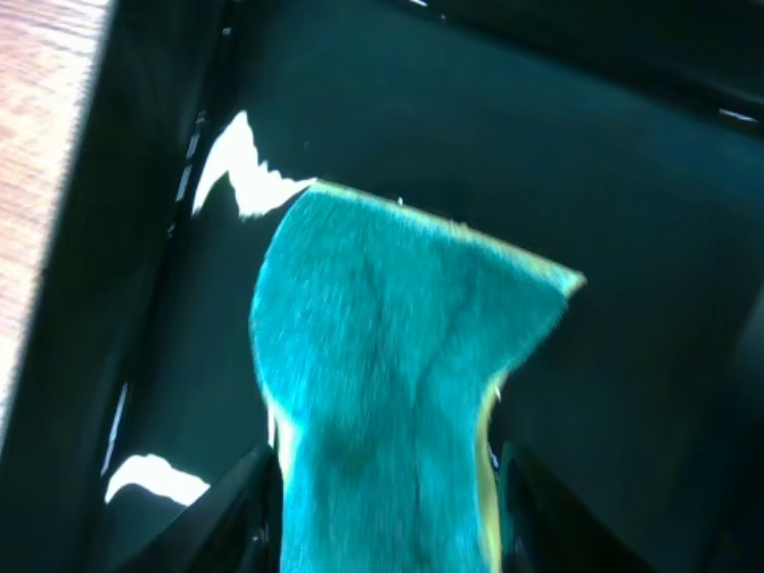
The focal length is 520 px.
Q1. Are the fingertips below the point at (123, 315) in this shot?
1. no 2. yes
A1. 2.

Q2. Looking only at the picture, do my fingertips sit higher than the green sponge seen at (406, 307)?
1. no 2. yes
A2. 1.

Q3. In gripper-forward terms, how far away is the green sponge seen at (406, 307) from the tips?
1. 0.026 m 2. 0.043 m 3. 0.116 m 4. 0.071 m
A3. 1.

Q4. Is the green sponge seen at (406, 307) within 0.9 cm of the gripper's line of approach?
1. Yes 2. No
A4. 2.

